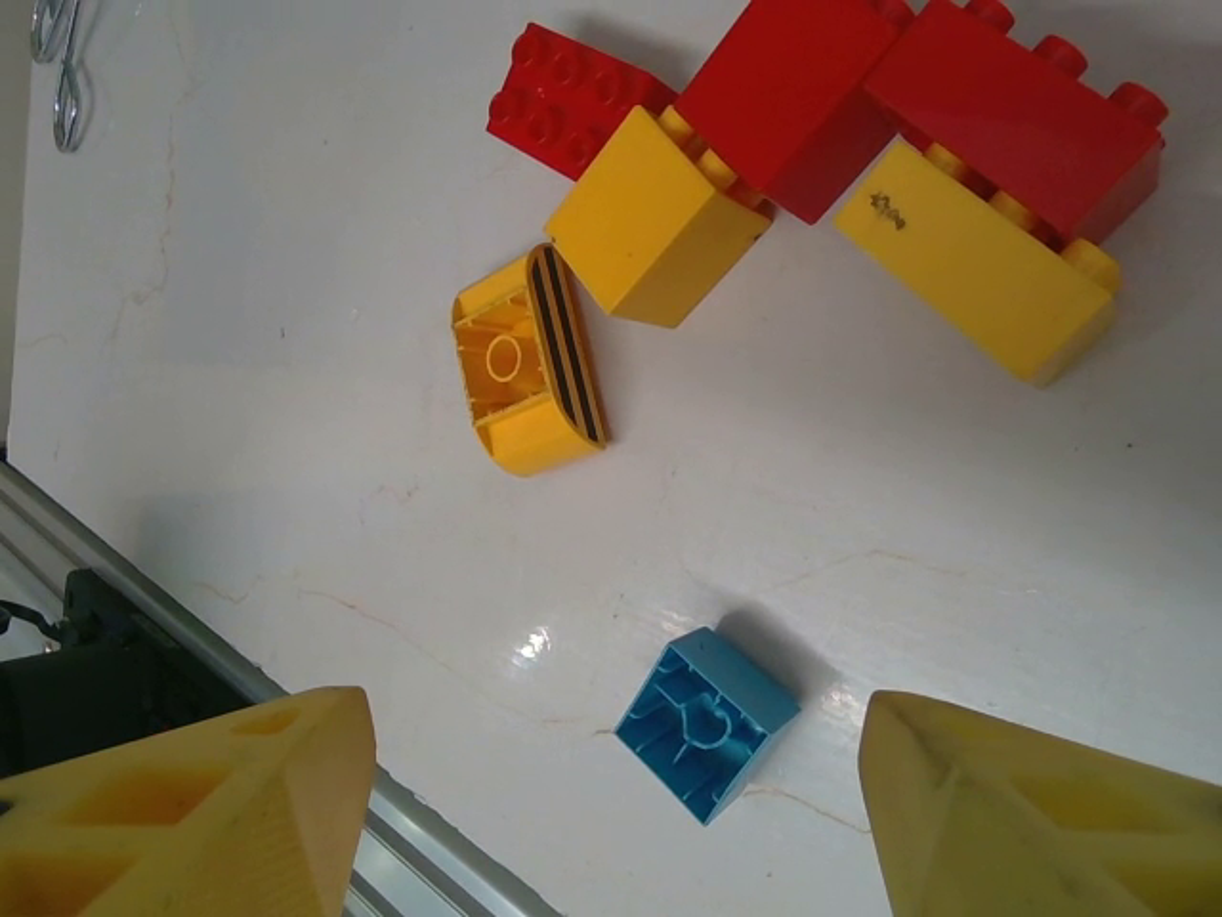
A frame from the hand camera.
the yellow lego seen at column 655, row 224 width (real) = 4 cm
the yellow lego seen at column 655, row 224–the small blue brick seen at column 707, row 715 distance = 12 cm
